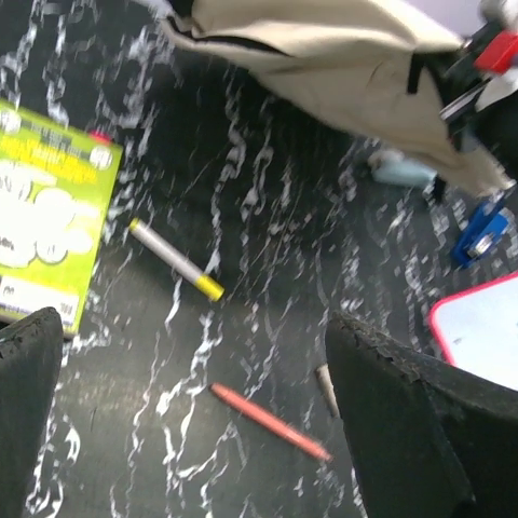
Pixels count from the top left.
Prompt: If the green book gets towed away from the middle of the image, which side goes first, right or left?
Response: Left

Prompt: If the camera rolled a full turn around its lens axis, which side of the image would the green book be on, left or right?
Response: Left

